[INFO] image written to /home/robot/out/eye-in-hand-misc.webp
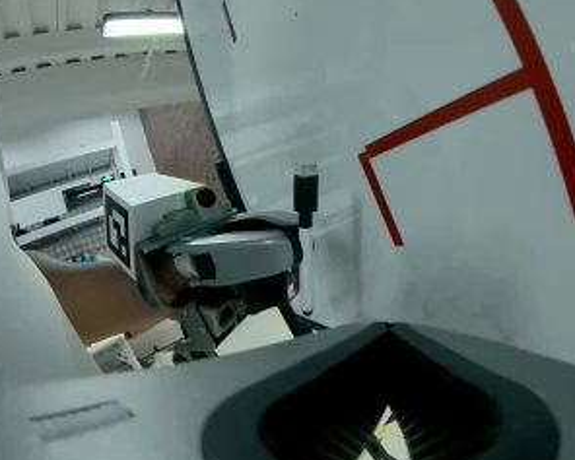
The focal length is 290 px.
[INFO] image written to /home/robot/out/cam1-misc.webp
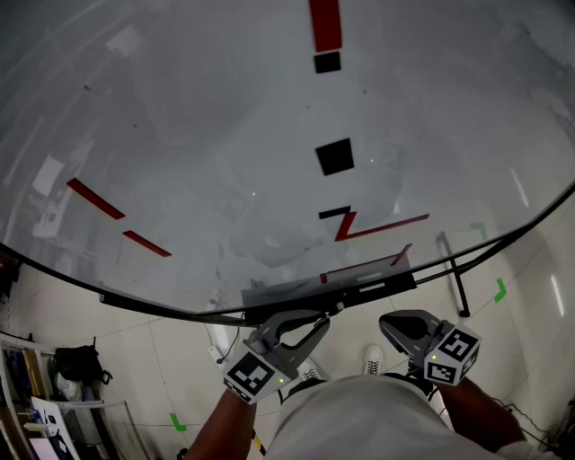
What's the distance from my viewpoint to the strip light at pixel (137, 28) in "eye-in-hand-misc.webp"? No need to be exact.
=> I'd estimate 1.84 m.
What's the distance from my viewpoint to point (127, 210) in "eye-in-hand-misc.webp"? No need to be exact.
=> About 0.24 m.
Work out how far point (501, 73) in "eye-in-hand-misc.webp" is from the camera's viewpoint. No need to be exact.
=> I'd say 0.10 m.
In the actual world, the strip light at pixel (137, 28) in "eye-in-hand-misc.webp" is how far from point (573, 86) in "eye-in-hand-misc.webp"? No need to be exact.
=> Roughly 2.53 m.
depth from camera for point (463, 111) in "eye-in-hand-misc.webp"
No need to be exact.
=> Close to 0.13 m.
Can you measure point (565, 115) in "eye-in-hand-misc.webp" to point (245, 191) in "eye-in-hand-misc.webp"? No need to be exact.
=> Estimated: 0.47 m.
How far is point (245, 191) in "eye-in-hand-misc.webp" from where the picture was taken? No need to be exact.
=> Maybe 0.51 m.
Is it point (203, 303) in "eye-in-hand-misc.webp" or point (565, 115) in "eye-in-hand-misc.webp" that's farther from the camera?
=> Point (203, 303) in "eye-in-hand-misc.webp" is farther.
